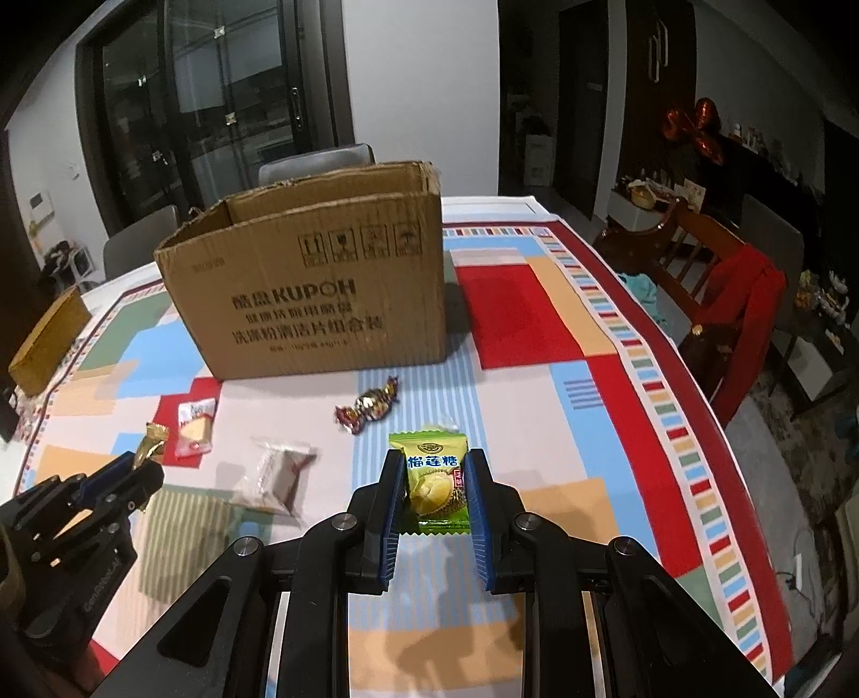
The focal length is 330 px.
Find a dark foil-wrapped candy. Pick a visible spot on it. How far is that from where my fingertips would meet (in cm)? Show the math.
Where the fingertips would meet: at (437, 460), depth ≈ 12.9 cm
Dark foil-wrapped candy: at (374, 403), depth ≈ 24.9 cm
Forward = object depth - fingertip depth = 24.9 - 12.9 = 12.0 cm
Right of the fingertips ≈ -4.7 cm
Down from the fingertips ≈ -1.1 cm
Distance = sqrt(forward^2 + right^2 + down^2) = sqrt(12.0^2 + (-4.7)^2 + (-1.1)^2) = 12.9 cm
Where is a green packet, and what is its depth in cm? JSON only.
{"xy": [434, 454], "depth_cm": 11.4}
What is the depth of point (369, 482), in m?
0.220
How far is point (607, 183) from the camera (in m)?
2.000
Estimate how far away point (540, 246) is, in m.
0.458
